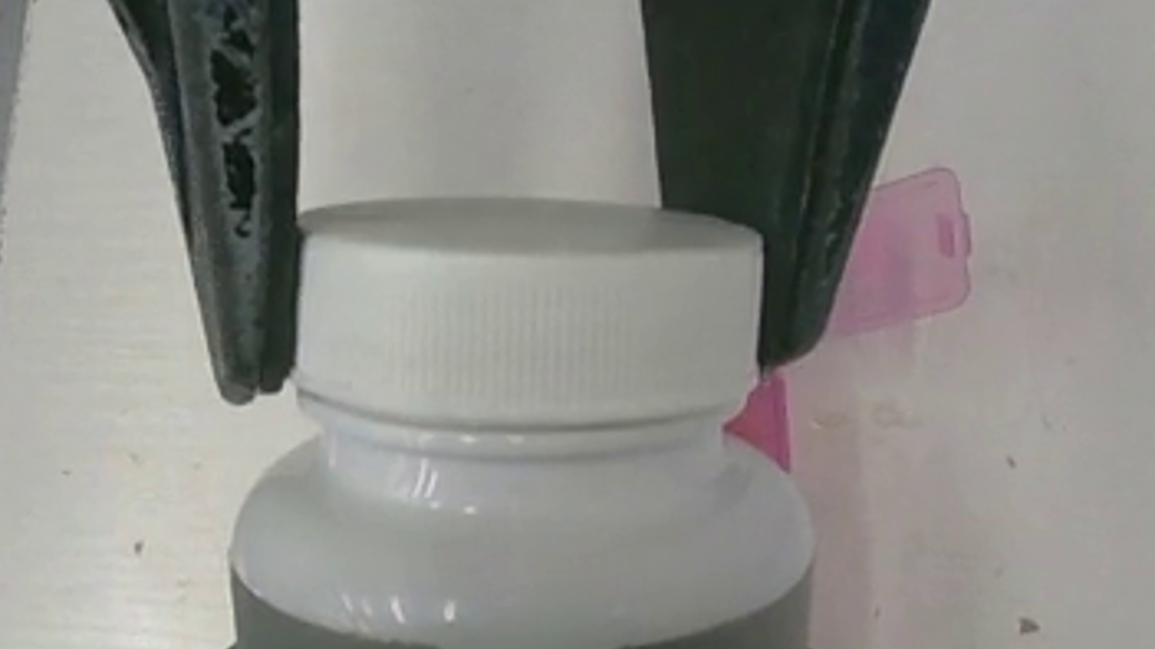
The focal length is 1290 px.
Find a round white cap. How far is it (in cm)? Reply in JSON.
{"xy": [452, 314], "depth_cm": 8.9}
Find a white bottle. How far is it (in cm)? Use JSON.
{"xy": [524, 581], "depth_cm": 9.2}
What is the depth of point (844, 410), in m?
0.28
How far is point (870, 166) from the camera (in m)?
0.10
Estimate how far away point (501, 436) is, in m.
0.09
